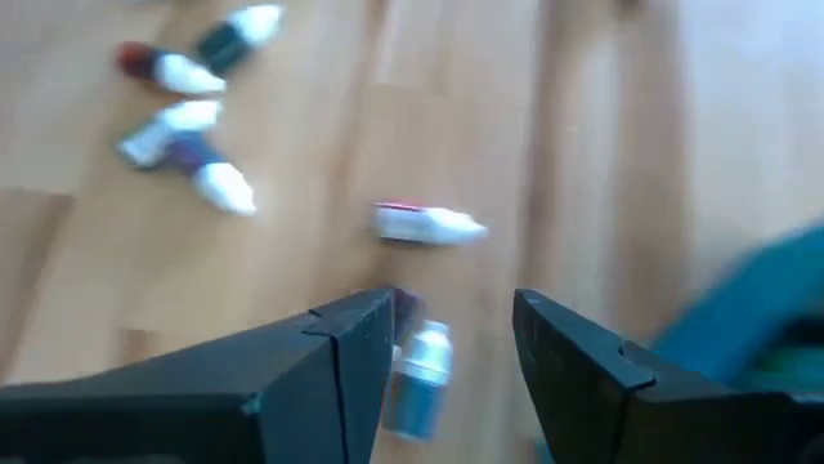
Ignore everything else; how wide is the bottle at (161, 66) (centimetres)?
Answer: Roughly 1.8 centimetres
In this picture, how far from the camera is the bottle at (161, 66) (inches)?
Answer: Roughly 8.1 inches
